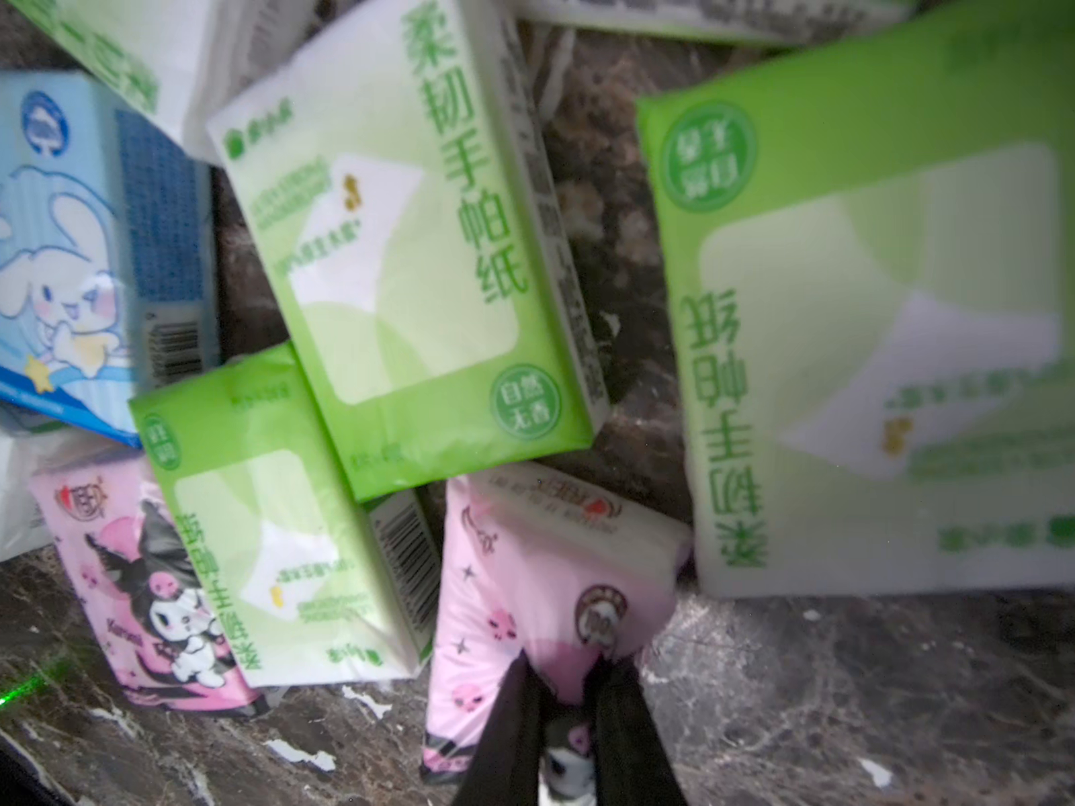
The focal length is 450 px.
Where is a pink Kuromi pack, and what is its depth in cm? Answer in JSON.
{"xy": [127, 563], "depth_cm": 11.4}
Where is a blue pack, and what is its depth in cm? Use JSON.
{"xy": [82, 199], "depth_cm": 9.3}
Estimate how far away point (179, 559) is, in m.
0.112
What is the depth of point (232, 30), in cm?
8.5
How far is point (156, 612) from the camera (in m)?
0.116
